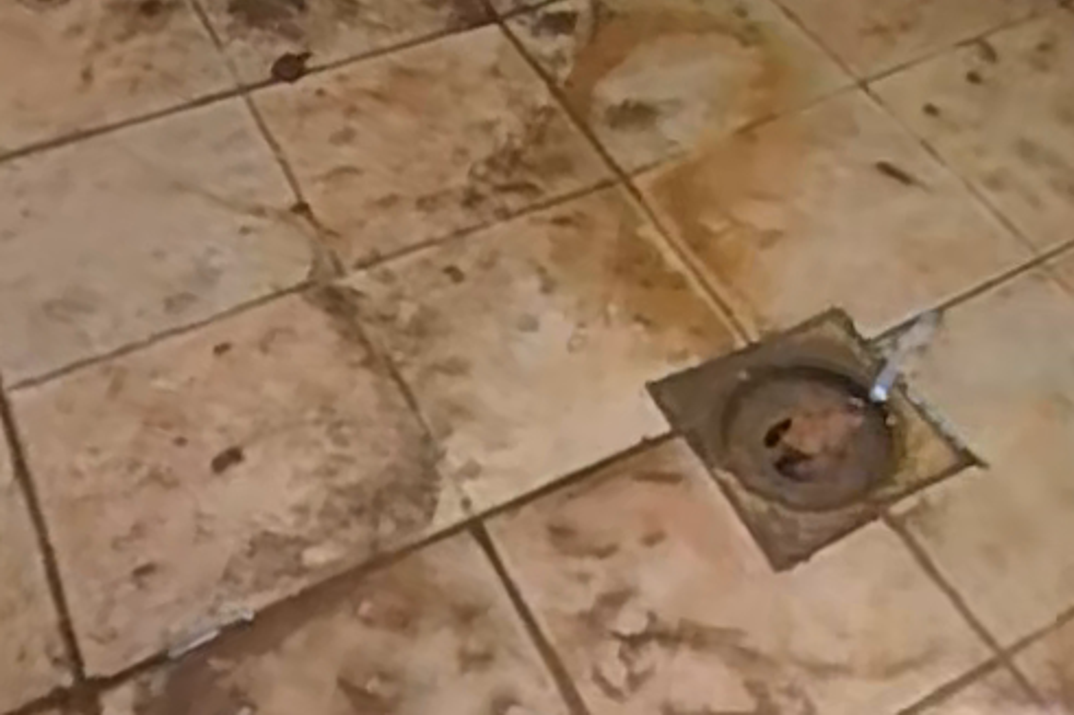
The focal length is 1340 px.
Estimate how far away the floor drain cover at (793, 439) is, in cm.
58.5
